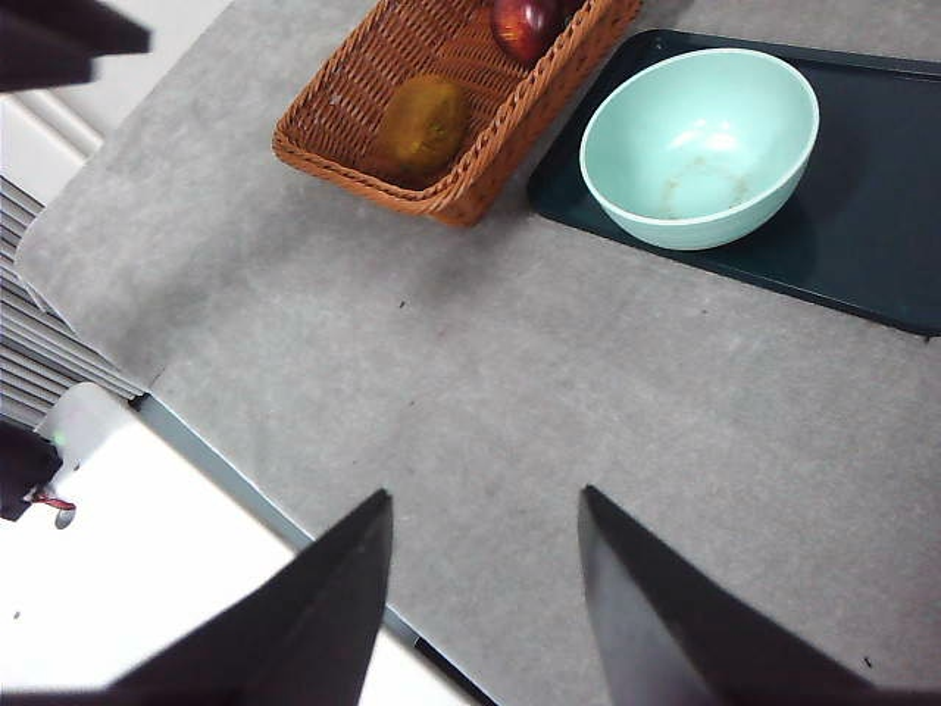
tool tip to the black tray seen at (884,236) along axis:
234 mm
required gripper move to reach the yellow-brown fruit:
left 39 mm, then up 52 mm, then forward 369 mm
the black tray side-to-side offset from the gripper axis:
right 205 mm
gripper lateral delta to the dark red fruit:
right 28 mm
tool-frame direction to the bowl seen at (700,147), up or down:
up
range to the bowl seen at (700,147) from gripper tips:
344 mm
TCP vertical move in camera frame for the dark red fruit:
up
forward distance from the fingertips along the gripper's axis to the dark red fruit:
388 mm
